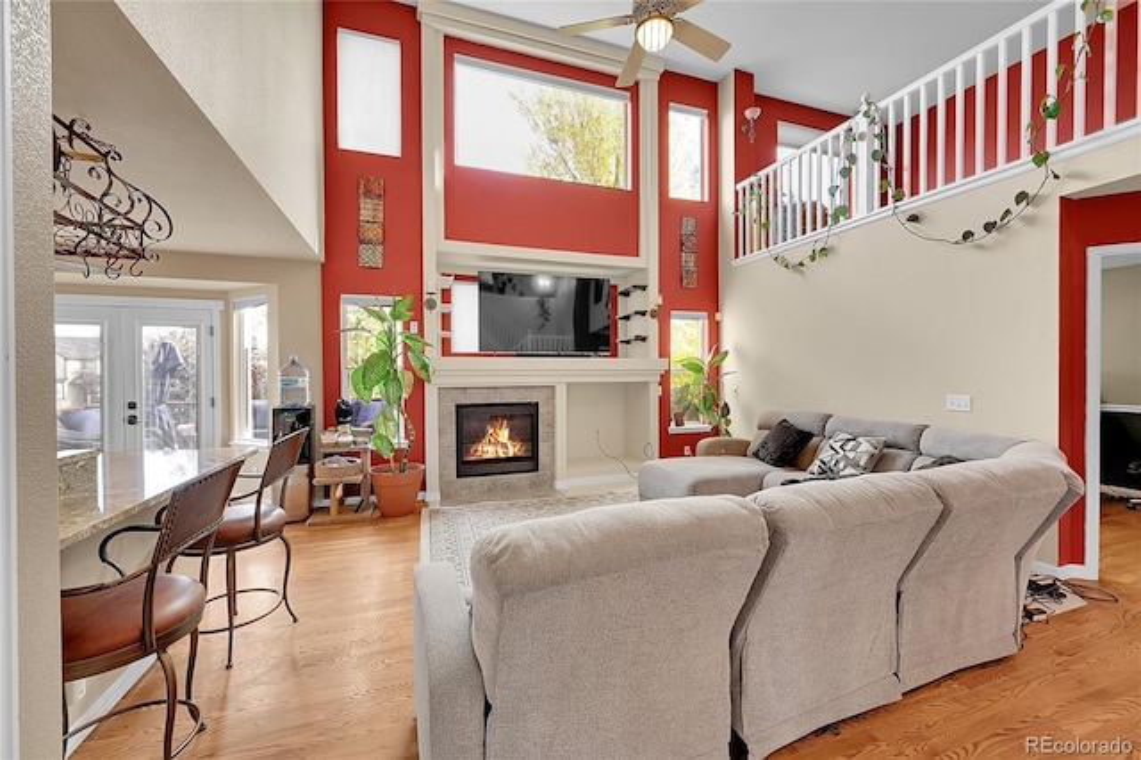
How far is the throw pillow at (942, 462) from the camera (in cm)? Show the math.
Edges: (913, 467), (964, 461)
True size: about 33.0 cm
Size in the image = sqrt((964 - 913)^2 + (467 - 461)^2) = 51 px
Focal length: about 490 px
Distance from the camera = focal length * true size / size in the image = 490 * 33.0 / 51 = 317.1 cm
